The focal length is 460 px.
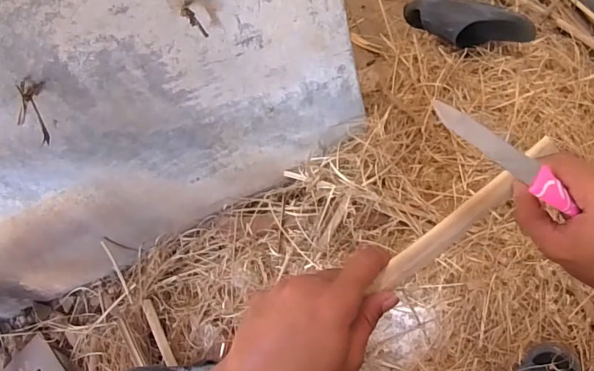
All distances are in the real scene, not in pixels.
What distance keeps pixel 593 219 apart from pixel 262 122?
1.863 ft

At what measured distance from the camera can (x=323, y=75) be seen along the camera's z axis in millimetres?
690

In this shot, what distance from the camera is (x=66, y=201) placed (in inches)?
29.03

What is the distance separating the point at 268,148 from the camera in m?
0.818

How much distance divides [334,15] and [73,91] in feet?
1.212

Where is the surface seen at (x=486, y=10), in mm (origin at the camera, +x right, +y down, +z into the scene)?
(363, -344, 788)

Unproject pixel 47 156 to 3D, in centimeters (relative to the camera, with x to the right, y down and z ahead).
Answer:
(-39.0, -3.1, 62.4)

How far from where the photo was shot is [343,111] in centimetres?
78.9

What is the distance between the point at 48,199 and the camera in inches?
28.00

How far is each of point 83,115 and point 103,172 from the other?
147 millimetres

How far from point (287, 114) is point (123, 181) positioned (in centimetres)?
31.4

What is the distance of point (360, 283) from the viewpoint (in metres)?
0.290

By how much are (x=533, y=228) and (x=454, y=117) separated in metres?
0.122

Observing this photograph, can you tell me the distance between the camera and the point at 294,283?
0.962 feet

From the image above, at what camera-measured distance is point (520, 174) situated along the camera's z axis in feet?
0.861

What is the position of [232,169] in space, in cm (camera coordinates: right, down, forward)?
(-12.0, -2.7, 83.5)

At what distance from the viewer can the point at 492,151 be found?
0.250 meters
